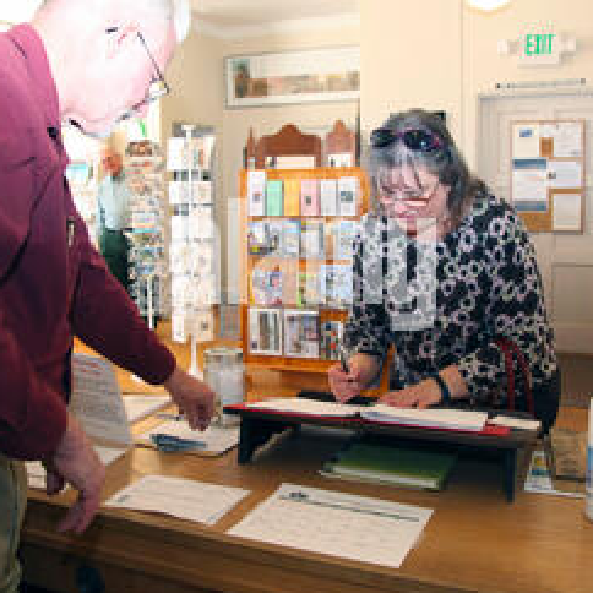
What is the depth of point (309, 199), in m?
4.766
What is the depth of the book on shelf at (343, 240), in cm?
471.1
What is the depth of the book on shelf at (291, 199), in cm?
482.0
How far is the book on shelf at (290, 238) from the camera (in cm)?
482.8
